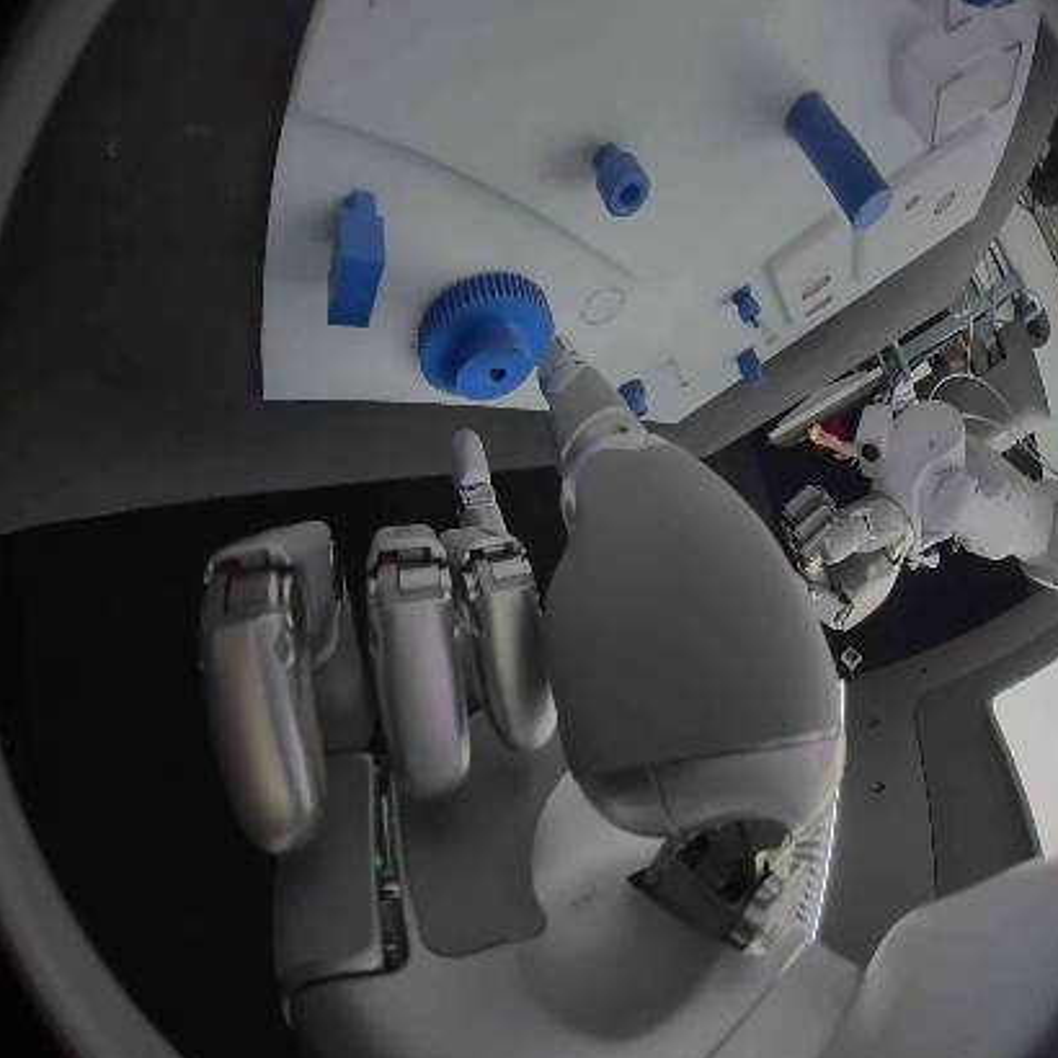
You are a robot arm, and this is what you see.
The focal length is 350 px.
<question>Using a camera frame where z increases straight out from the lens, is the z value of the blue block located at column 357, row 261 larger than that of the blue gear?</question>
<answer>No</answer>
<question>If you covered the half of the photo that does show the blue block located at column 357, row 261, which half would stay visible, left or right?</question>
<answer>Right</answer>
